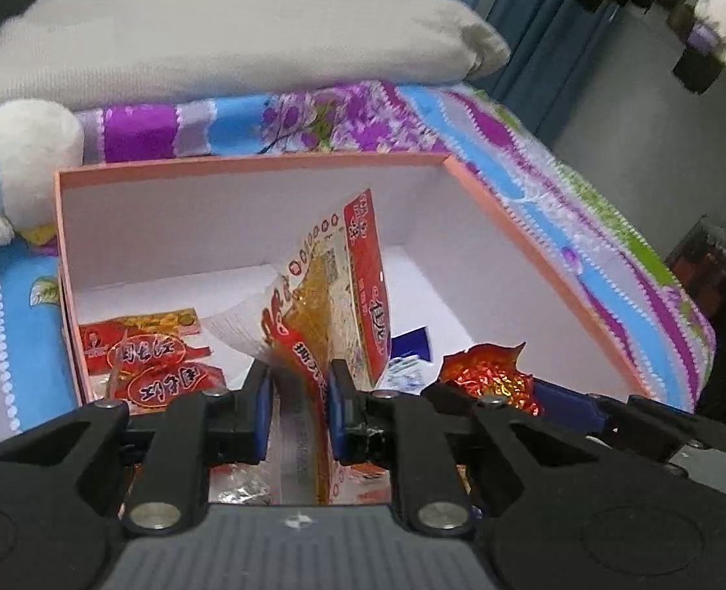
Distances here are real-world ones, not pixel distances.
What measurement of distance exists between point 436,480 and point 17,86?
526 mm

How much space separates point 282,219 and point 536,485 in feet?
1.12

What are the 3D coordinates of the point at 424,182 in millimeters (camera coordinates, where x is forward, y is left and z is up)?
(446, -59, 104)

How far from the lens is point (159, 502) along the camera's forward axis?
6.1 centimetres

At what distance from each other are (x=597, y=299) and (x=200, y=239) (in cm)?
47.8

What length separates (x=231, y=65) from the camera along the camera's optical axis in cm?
52.7

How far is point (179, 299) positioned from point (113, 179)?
120mm

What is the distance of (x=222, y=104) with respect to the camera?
468 mm

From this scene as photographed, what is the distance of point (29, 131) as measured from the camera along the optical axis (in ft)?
0.93

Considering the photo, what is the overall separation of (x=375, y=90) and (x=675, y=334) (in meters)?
0.59

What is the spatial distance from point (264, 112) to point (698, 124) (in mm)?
2095

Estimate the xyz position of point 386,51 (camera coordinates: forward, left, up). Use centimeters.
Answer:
(73.0, -4.6, 39.4)

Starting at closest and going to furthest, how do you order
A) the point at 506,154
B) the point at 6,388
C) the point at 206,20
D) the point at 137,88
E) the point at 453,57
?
the point at 6,388 → the point at 137,88 → the point at 206,20 → the point at 506,154 → the point at 453,57

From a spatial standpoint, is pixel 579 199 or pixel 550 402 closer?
pixel 550 402

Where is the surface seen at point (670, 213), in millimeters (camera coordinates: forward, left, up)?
(1949, -1460, 344)

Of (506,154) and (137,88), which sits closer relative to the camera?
(137,88)

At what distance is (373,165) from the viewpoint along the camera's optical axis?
1.302 feet

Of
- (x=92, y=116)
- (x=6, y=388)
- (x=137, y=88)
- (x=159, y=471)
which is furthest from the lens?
(x=137, y=88)

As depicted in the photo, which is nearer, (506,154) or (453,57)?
(506,154)

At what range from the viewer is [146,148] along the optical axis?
42.6cm

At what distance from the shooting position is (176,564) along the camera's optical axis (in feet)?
0.16

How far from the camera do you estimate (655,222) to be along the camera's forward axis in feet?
6.63

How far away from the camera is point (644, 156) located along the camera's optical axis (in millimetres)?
1979
